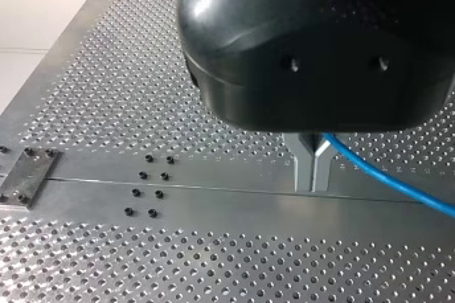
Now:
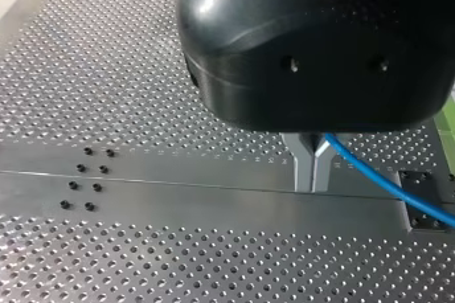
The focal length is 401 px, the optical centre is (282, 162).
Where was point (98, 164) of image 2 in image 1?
[159, 171]
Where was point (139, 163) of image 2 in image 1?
[198, 170]
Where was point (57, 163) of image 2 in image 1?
[120, 171]
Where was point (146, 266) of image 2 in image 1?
[209, 273]
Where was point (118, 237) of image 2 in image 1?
[181, 244]
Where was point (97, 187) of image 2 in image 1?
[159, 194]
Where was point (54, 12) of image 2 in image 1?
[111, 24]
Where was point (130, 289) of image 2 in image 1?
[195, 296]
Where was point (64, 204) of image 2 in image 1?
[128, 211]
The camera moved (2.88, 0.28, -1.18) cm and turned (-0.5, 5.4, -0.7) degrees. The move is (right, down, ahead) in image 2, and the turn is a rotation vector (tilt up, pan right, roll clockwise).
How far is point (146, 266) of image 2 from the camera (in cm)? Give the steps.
Match in image 1: (209, 273)
Lens distortion: small
Corrected for the turn = (209, 273) rotated by (0.5, -5.4, 0.7) degrees = (168, 271)
Disparity in x = 168 - 146 = 22 px
Pixels from centre = 168 - 282 = -114 px
Depth = (focal length × move right - pixels from centre × move ahead) / disparity = (401 × 2.88 - (-114) × (-1.18)) / 22 = (1154.88 - 134.52) / 22 = 1020.36 / 22 = 46.4 cm
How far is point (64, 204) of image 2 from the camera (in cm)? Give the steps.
Match in image 1: (128, 211)
Lens distortion: small
Corrected for the turn = (128, 211) rotated by (0.5, -5.4, 0.7) degrees = (82, 207)
Disparity in x = 82 - 64 = 18 px
Pixels from centre = 82 - 282 = -200 px
Depth = (focal length × move right - pixels from centre × move ahead) / disparity = (401 × 2.88 - (-200) × (-1.18)) / 18 = (1154.88 - 236) / 18 = 918.88 / 18 = 51.0 cm
